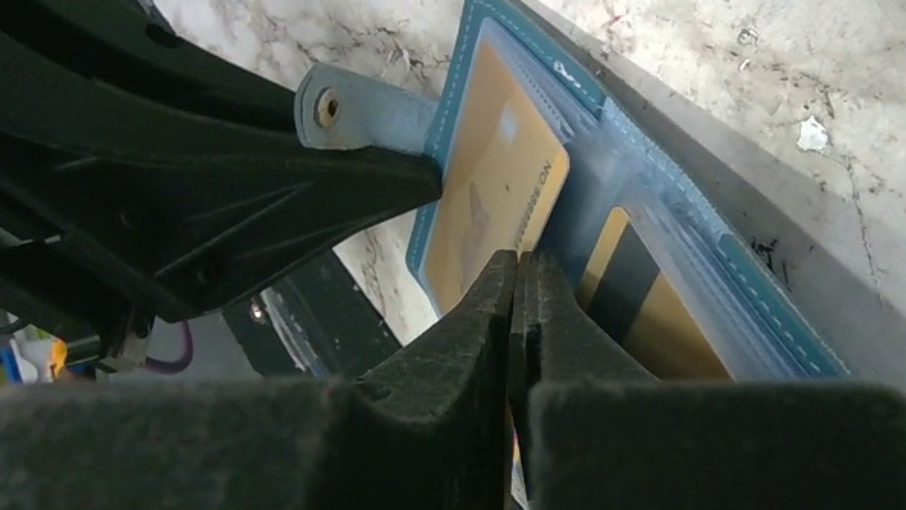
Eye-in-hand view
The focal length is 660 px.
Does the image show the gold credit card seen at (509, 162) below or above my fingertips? above
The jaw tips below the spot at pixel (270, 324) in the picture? no
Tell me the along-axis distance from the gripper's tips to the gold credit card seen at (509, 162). roughly 2.7 cm
